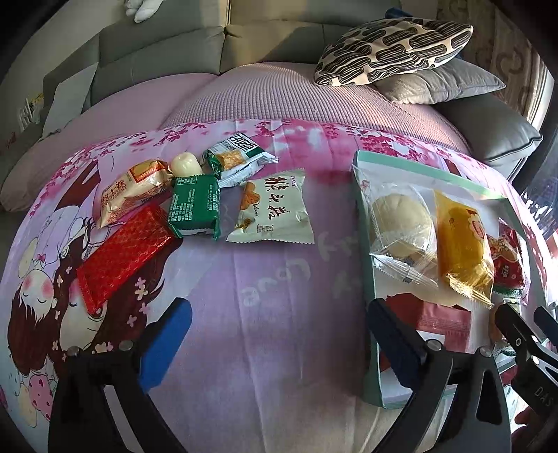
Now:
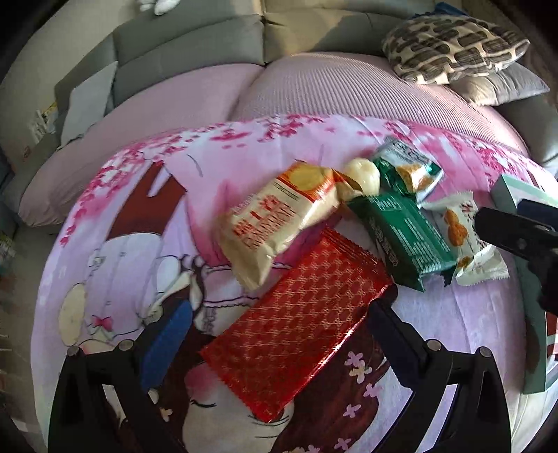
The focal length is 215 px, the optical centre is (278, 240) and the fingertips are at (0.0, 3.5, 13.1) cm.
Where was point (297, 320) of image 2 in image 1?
[116, 251]
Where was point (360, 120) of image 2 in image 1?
[238, 122]
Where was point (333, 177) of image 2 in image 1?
[157, 166]
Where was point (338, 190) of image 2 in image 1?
[162, 174]
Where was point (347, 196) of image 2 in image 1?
[166, 178]
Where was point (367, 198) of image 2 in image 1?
[176, 178]
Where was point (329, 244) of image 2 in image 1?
[148, 209]
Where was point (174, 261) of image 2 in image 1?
[81, 220]
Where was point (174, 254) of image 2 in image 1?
[82, 217]
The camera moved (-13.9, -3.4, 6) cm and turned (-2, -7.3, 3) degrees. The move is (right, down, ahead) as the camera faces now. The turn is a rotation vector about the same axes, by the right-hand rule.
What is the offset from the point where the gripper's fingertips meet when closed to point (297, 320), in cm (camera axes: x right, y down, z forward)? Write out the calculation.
In image 1: (116, 251)
Lens distortion: too large to triangulate
Depth ≈ 11.6 cm
Right of the camera ≈ 1.1 cm
Down from the camera ≈ 4.6 cm
Offset = (right, down, depth) - fingertips = (1.1, 4.6, 11.6) - (0.0, 3.5, 13.1) = (1.1, 1.1, -1.5) cm
Would the fingertips close on that exact spot? yes
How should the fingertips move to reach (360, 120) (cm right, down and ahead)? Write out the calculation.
In image 1: (238, 122)
Lens distortion: too large to triangulate
Depth ≈ 23.1 cm
Right of the camera ≈ 10.7 cm
Down from the camera ≈ -15.5 cm
Offset = (right, down, depth) - fingertips = (10.7, -15.5, 23.1) - (0.0, 3.5, 13.1) = (10.7, -19.0, 10.0) cm
Would the fingertips close on that exact spot? no
